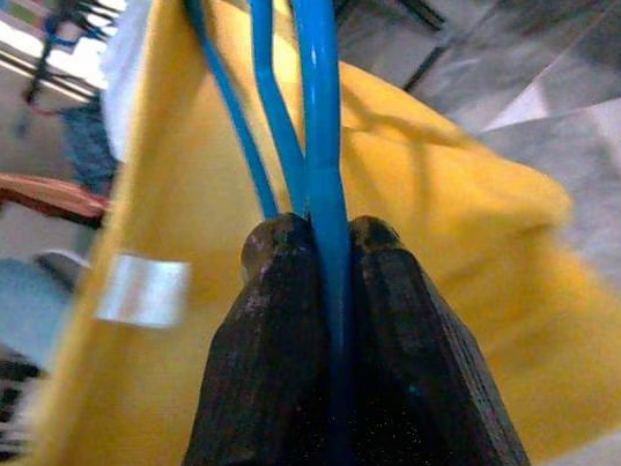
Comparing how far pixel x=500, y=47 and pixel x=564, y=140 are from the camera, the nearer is pixel x=564, y=140.
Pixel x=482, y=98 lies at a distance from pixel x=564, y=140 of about 23.4 cm.
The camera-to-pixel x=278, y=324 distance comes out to 6.2 cm.
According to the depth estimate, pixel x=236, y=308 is 6.7 cm from the camera.
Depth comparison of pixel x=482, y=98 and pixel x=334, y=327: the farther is pixel x=482, y=98.
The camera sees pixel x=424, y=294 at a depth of 6.8 cm.
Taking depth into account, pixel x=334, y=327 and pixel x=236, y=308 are 1.5 cm apart.
